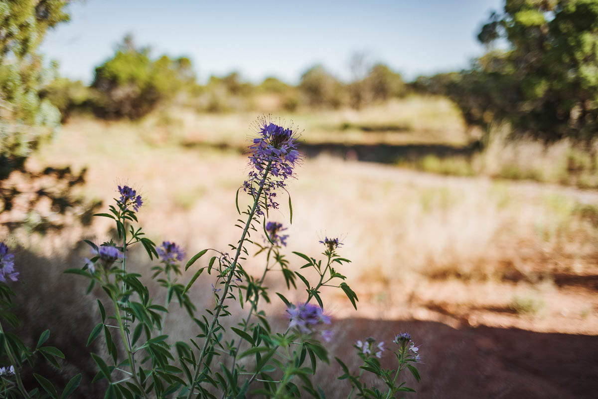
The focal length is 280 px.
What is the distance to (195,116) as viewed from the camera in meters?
19.0

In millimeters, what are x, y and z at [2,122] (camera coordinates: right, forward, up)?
(-2820, 2680, 732)

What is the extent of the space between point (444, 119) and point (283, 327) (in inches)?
838

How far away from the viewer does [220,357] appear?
7.22 ft

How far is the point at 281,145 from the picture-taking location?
1271mm

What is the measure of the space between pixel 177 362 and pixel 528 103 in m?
8.06

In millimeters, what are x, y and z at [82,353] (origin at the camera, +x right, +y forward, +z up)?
(-1555, 2025, -1108)

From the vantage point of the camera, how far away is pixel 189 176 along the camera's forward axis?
7.88 m

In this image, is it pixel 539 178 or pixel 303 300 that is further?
pixel 539 178

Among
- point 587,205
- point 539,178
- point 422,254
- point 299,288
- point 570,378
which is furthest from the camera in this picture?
point 539,178

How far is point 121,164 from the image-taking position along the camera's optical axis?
24.5 ft

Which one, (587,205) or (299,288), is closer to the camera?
(299,288)

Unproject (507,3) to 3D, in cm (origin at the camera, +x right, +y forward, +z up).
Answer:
(398, 538, 373)

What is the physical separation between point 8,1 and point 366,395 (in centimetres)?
385

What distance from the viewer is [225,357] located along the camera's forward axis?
2.32m

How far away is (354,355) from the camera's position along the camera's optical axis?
2557 mm

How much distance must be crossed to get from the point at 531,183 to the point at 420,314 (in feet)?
25.1

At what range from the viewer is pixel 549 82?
207 inches

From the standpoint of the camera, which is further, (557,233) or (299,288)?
(557,233)

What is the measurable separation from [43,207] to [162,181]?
13.8ft

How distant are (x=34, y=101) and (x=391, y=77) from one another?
25.6 m

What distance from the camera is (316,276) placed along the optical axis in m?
4.12

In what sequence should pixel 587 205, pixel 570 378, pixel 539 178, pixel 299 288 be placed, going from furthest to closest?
pixel 539 178, pixel 587 205, pixel 299 288, pixel 570 378
